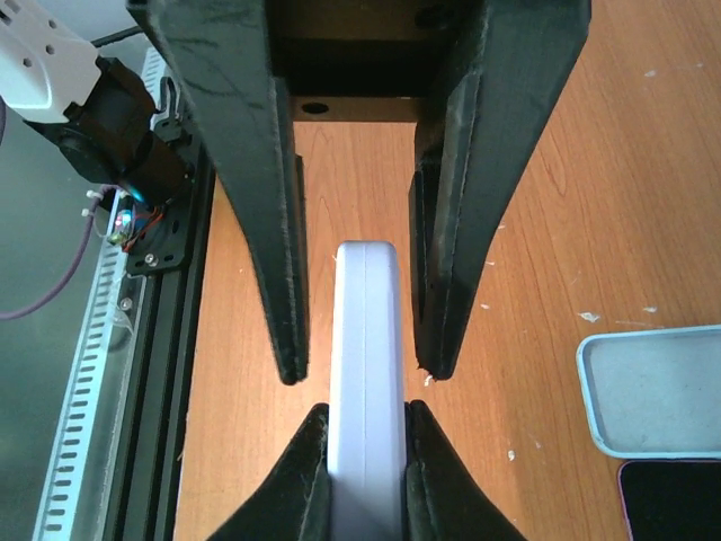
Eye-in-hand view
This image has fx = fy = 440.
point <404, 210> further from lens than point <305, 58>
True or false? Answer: True
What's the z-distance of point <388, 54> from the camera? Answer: 10.6 cm.
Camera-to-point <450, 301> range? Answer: Somewhere near 9.5 cm.
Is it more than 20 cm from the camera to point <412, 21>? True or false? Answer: False
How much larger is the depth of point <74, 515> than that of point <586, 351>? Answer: Roughly 6.9 cm farther from the camera.
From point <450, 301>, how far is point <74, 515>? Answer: Just about 41.8 cm.
